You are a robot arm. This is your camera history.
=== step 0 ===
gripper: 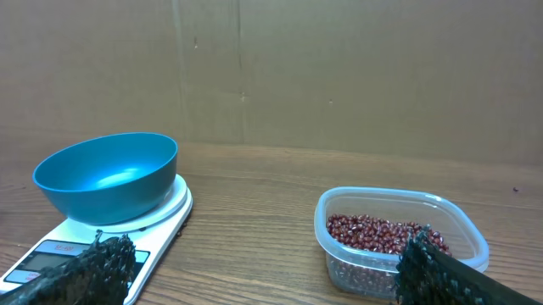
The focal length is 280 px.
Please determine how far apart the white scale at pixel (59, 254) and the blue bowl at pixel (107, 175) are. 13.1 cm
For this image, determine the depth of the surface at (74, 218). 31.3 cm
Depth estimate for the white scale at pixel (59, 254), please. 31.5 cm
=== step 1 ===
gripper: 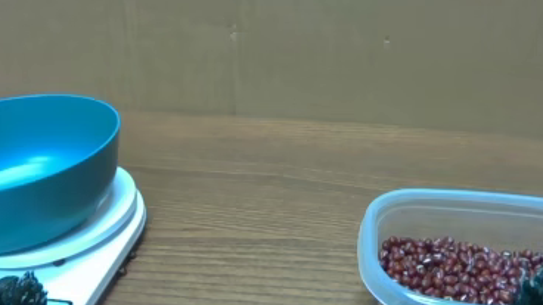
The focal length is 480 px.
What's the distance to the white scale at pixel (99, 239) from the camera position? 36.4 cm
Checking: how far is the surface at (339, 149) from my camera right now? 56.2 cm
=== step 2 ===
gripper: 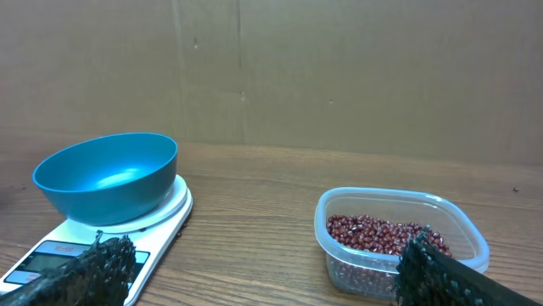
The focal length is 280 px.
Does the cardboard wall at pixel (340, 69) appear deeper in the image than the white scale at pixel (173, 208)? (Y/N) Y
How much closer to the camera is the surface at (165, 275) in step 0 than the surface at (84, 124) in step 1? 11.5 cm
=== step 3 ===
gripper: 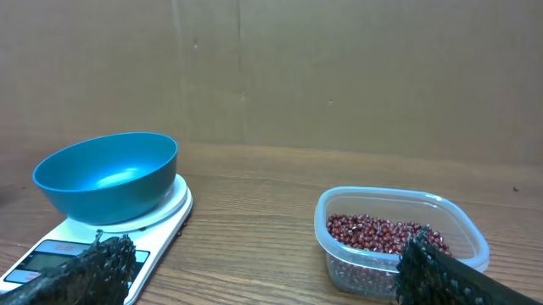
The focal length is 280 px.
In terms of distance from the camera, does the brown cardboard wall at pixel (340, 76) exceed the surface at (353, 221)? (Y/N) Y
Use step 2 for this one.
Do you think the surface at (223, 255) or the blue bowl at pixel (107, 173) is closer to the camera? the surface at (223, 255)
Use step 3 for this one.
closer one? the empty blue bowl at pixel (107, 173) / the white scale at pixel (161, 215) the white scale
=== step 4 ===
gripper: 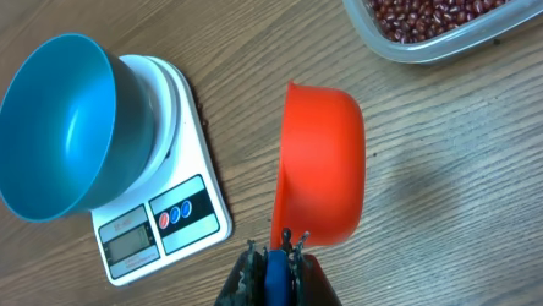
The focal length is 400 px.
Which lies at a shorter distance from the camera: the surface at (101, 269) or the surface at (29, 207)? the surface at (29, 207)
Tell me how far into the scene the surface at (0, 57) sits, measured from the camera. 61.7 cm
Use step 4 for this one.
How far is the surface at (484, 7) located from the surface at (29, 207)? 40.2 cm
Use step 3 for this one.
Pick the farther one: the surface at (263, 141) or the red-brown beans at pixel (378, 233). the surface at (263, 141)
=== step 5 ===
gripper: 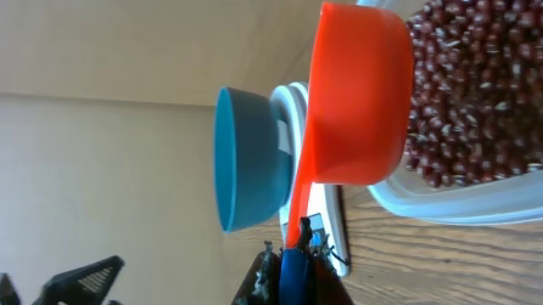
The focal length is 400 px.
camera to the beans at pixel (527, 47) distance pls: 14.2 cm
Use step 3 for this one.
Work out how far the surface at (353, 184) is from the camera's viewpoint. 48.9 cm
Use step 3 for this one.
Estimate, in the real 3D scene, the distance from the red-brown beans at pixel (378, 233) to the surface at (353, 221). 3.1 cm
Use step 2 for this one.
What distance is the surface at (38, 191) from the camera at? 47.4 cm
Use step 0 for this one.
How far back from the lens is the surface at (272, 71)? 57.5 cm
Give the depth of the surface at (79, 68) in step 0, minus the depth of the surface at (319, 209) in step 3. 35.3 cm
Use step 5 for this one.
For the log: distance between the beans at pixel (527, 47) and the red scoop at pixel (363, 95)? 8.3 cm
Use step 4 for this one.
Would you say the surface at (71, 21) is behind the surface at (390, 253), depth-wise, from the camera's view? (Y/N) Y
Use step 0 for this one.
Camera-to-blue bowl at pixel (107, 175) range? 41.7 cm
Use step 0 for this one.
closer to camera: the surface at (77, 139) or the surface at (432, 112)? the surface at (432, 112)
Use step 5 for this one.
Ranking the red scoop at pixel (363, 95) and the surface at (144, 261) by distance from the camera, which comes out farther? the surface at (144, 261)
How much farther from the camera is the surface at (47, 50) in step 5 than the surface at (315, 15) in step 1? 26.5 cm
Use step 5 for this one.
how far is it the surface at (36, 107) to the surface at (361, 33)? 119.4 cm
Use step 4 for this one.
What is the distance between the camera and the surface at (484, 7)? 24.3 cm
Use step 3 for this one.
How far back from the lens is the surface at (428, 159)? 57.5 cm
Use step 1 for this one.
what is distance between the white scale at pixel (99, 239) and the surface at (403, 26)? 40.4 cm
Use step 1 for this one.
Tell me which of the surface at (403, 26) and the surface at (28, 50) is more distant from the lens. the surface at (28, 50)
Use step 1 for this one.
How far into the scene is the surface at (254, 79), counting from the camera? 62.4 cm
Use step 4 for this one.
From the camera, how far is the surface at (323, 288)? 7.5 cm
